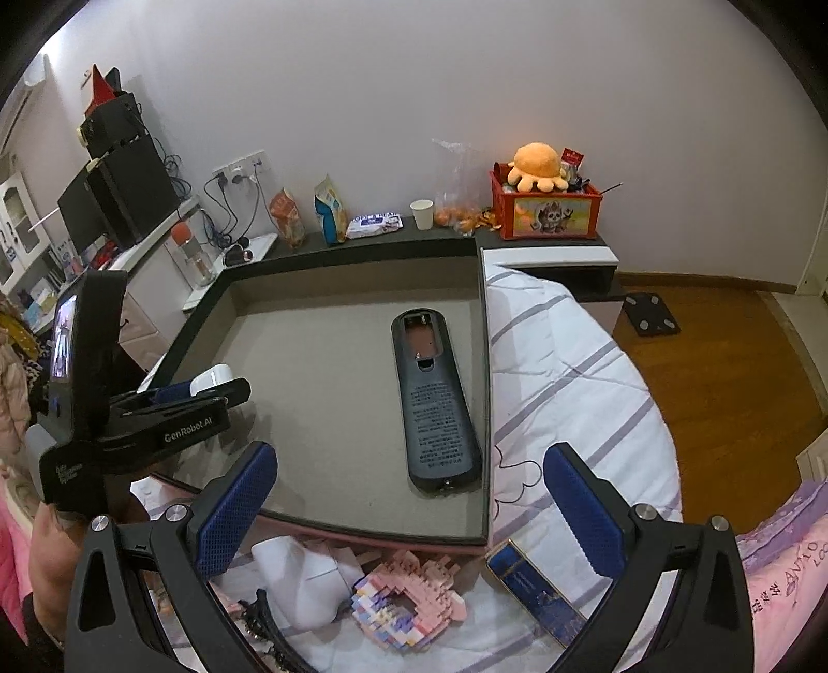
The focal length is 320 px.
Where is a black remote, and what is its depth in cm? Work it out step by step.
Position in the image: (433, 408)
Edge pixels: (401, 404), (465, 397)
Size in the image = √((465 - 401)² + (404 - 397)²) = 64 px
True size ≈ 4.4 cm
Depth = focal length · true size / size in the image = 320 · 4.4 / 64 = 22.0 cm
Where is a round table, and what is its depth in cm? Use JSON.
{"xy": [569, 373], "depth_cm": 22.0}
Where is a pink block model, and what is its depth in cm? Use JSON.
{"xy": [408, 603], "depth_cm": 13.5}
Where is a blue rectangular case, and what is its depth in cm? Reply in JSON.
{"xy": [538, 590], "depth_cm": 12.4}
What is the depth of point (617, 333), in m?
1.10
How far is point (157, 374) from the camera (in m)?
0.22
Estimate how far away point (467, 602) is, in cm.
13.8
